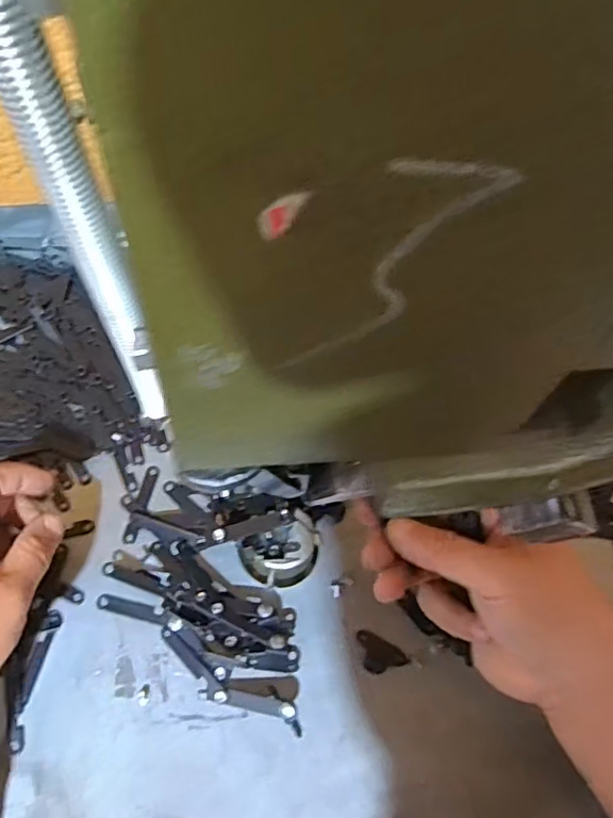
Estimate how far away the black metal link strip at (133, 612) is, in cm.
36.2
